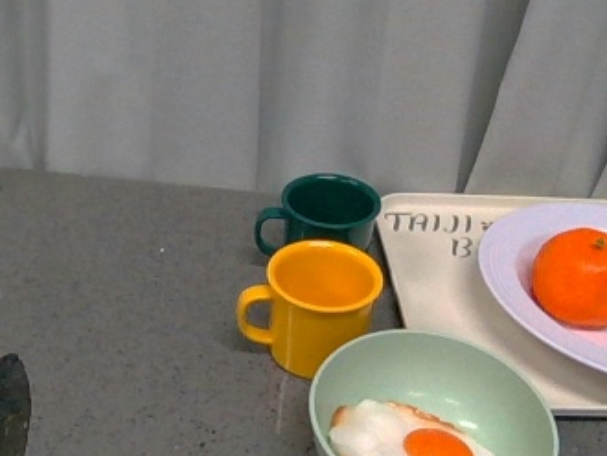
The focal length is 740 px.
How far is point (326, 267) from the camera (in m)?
0.504
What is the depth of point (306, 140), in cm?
67.5
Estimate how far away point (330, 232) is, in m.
0.519
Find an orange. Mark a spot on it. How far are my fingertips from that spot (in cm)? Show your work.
Where the fingertips would meet: at (336, 381), depth ≈ 10.2 cm
Orange: at (584, 269), depth ≈ 51.6 cm
Ahead = object depth − fingertip depth = 51.6 − 10.2 = 41.4 cm
Right of the fingertips ≈ 21.7 cm
Down from the fingertips ≈ -0.3 cm
Straight-line distance = √(ahead² + right² + down²) = √(41.4² + 21.7² + (-0.3)²) = 46.7 cm
